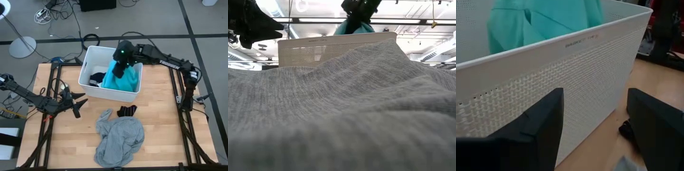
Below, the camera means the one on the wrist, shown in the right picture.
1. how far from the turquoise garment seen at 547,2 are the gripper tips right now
Roughly 17.7 cm.
